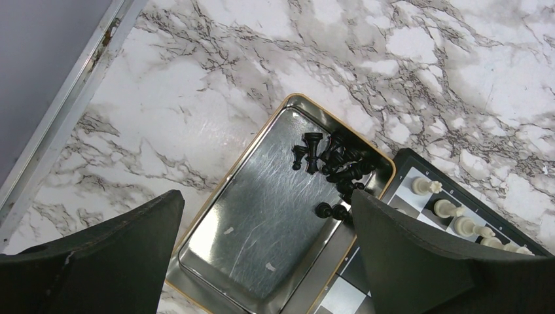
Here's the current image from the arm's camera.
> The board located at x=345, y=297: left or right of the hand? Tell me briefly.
Right, no doubt.
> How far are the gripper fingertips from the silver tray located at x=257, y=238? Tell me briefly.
Close to 14.0 centimeters.
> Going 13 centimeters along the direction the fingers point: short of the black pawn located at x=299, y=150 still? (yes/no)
no
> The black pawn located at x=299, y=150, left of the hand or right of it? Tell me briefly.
Right for the black pawn located at x=299, y=150.
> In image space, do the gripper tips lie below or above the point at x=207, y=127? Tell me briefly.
The gripper tips appear below the point at x=207, y=127 in the image.
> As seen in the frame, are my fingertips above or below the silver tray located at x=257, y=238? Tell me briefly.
The fingertips appear above the silver tray located at x=257, y=238 in the frame.
